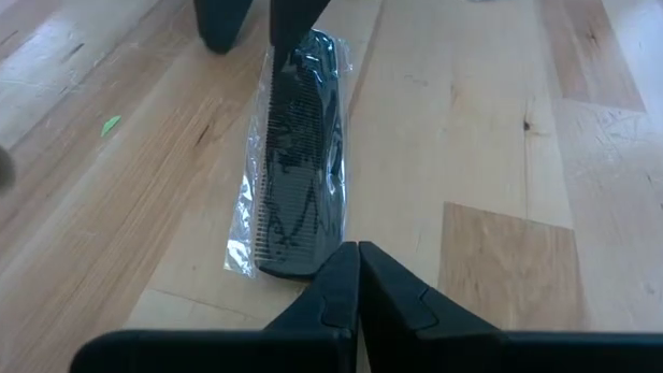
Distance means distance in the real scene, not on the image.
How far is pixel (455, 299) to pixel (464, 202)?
3.7 cm
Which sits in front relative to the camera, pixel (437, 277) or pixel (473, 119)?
pixel (437, 277)
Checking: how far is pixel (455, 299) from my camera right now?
10.8 cm
